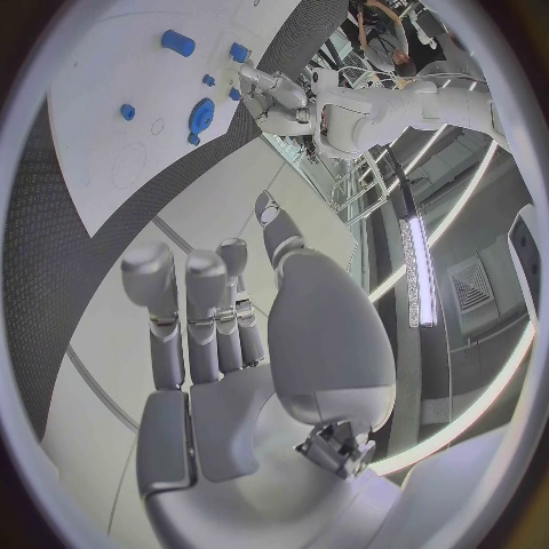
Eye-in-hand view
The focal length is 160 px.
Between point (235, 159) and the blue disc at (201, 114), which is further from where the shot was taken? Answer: Point (235, 159)
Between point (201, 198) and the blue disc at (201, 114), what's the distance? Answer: Approximately 92 cm
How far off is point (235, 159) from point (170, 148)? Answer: Approximately 100 cm
